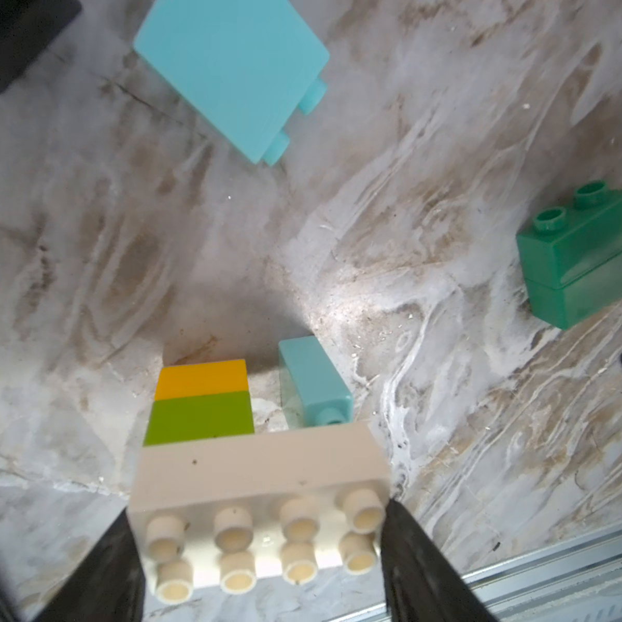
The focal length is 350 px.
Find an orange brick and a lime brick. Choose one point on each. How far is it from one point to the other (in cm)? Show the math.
Orange brick: at (202, 379), depth ≈ 12.0 cm
Lime brick: at (199, 416), depth ≈ 10.5 cm
Offset across the image ≈ 0.8 cm
Depth offset = 12.0 - 10.5 = 1.5 cm
Straight-line distance = sqrt(offset across the image^2 + depth offset^2) = sqrt(0.8^2 + 1.5^2) = 1.7 cm
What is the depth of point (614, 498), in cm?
22.1
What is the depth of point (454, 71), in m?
0.109
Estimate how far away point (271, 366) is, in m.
0.141
